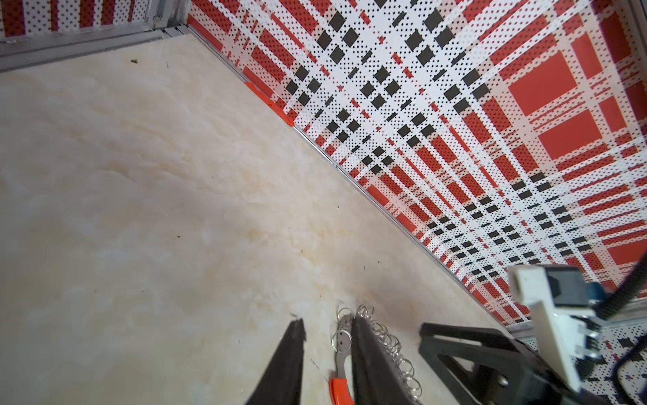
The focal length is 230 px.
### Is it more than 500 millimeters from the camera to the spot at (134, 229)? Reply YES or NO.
NO

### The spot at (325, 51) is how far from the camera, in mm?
about 410 millimeters

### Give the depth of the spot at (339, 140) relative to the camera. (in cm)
about 51.9 centimeters

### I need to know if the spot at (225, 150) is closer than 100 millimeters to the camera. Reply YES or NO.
NO

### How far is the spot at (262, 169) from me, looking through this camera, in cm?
about 34.4 centimeters

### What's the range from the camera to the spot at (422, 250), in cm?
about 60.1 centimeters

